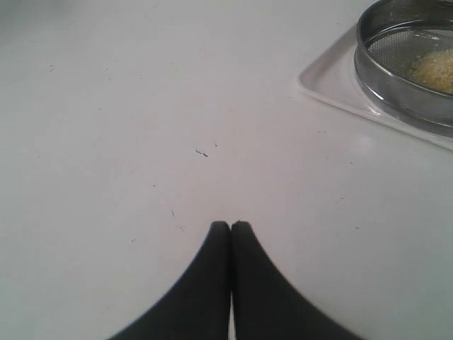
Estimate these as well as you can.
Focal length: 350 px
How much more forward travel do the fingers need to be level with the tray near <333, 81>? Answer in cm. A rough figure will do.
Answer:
I'd say 29 centimetres.
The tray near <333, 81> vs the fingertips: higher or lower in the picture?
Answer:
The tray near <333, 81> is higher in the picture.
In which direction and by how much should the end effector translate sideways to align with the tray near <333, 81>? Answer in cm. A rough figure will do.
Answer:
I'd say 12 centimetres right.
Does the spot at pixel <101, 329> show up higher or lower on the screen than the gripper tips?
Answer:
In the picture, the spot at pixel <101, 329> appears lower than the gripper tips.
